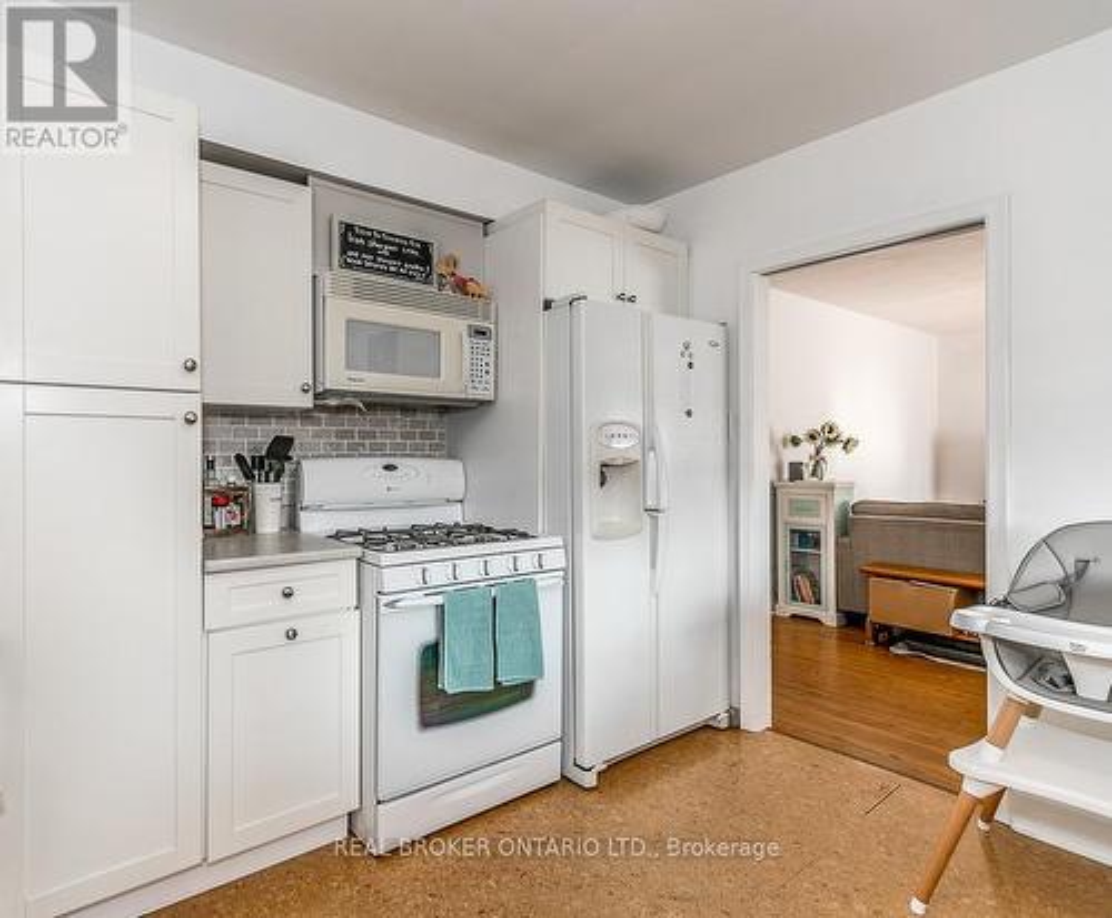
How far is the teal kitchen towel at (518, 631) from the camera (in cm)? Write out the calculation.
Edges: (516, 580), (519, 685)
Real size ≈ 36.5 cm
Apparent size = √((519 − 516)² + (685 − 580)²) = 105 px
Focal length ≈ 690 px
Distance from the camera = focal length × real size / apparent size = 690 × 36.5 / 105 = 239.9 cm
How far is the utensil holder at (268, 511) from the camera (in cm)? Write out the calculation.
Edges: (267, 482), (266, 535)
Real size ≈ 19.6 cm
Apparent size = √((267 − 266)² + (535 − 482)²) = 53 px
Distance from the camera = focal length × real size / apparent size = 690 × 19.6 / 53 = 255.2 cm
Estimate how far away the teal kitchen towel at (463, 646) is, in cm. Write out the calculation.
Edges: (465, 588), (465, 693)
Real size ≈ 34.8 cm
Apparent size = 693 − 588 = 105 px
Distance from the camera = focal length × real size / apparent size = 690 × 34.8 / 105 = 228.7 cm
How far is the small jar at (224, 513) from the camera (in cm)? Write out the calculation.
Edges: (223, 491), (223, 531)
Real size ≈ 14.5 cm
Apparent size = 531 − 491 = 40 px
Distance from the camera = focal length × real size / apparent size = 690 × 14.5 / 40 = 250.1 cm
